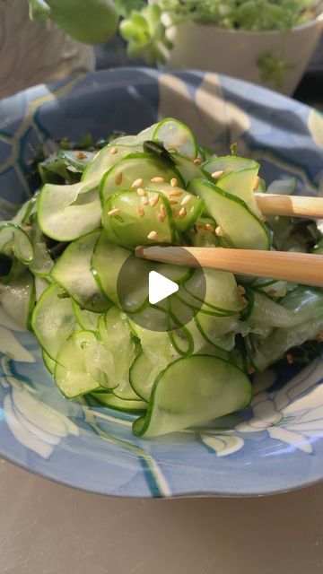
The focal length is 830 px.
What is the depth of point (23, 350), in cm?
32.2
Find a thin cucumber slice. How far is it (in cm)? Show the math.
Pixel: (193, 395)
Edge pixels: (134, 422), (243, 373)
Size in the image = √((243 - 134)² + (422 - 373)²) = 120 px
True size ≈ 4.2 cm
Depth = focal length × true size / size in the image = 830 × 4.2 / 120 = 29.1 cm
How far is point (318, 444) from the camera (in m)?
0.267
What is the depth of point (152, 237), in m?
0.295
